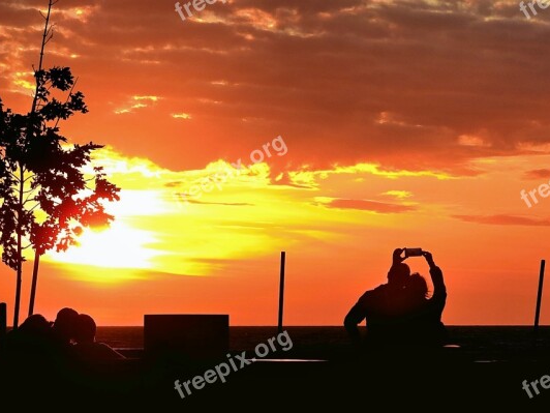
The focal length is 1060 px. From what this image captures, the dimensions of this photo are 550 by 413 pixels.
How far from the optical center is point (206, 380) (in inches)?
397

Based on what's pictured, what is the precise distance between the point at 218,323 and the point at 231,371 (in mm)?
990

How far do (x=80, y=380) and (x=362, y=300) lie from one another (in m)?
3.03

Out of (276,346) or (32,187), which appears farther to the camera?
(32,187)

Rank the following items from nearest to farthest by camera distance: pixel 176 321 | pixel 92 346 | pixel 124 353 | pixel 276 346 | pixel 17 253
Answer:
pixel 176 321 < pixel 92 346 < pixel 124 353 < pixel 276 346 < pixel 17 253

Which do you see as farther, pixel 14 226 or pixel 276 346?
pixel 14 226

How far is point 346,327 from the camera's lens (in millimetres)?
10961

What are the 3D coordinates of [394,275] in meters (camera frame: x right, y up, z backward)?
(1.24, -0.72, -10.95)

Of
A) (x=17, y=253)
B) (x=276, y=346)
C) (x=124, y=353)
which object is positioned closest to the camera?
(x=124, y=353)

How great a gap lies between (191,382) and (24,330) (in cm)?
223

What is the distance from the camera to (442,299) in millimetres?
11011

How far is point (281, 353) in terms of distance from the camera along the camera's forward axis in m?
43.2

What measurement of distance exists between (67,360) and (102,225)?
18202 mm

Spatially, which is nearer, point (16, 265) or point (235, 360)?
point (235, 360)

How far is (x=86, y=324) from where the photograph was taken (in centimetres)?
1113

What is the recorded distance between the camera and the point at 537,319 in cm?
3077

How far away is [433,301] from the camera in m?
11.0

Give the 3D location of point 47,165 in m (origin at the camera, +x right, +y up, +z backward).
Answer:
(-6.12, 1.11, -28.20)

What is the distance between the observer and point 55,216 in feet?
94.6

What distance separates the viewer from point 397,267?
10916 millimetres

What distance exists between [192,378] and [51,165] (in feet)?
63.1

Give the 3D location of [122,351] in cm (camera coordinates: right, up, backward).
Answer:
(-247, -235, -1708)

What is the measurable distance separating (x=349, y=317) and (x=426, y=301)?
82 centimetres
